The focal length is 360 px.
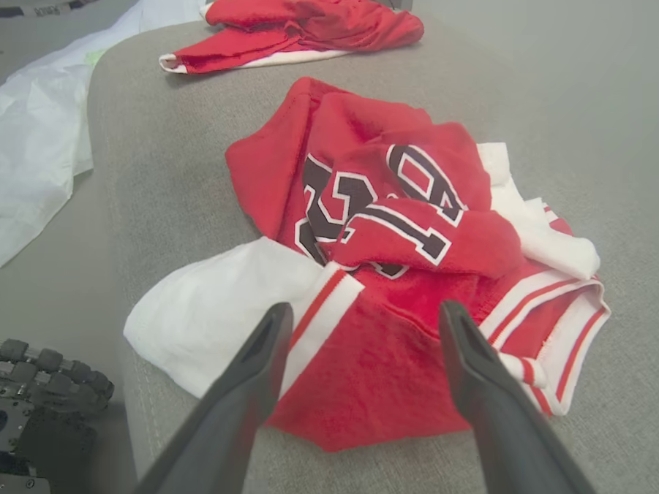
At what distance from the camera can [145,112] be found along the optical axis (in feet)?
1.15

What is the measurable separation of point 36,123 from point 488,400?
0.91 metres

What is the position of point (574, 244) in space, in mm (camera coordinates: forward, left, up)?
(195, -138, 2)

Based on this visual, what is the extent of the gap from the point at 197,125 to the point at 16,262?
1.675ft

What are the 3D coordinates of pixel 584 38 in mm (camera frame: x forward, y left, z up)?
(632, -454, 375)

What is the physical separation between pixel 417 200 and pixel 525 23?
31.65 inches

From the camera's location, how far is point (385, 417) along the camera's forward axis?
5.44 inches

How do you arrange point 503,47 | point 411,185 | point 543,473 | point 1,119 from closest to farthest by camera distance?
point 543,473
point 411,185
point 1,119
point 503,47

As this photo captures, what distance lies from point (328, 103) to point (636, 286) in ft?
0.83

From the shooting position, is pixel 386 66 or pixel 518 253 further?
pixel 386 66

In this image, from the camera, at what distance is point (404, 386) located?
13.7 cm

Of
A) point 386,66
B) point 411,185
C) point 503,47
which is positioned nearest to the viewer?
point 411,185

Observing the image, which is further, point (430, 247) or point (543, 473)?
point (430, 247)

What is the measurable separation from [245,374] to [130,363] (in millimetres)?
149

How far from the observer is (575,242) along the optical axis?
19.6 centimetres

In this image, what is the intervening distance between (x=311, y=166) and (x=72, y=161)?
0.67 m

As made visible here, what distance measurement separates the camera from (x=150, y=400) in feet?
0.61

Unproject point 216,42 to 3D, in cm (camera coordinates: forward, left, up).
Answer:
(40.0, 11.6, 20.9)

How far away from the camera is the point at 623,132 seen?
59.6 centimetres

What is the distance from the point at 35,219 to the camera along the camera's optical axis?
0.65 m

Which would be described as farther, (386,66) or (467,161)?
(386,66)

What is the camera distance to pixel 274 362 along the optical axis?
8.6cm

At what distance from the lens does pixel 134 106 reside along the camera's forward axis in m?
0.36
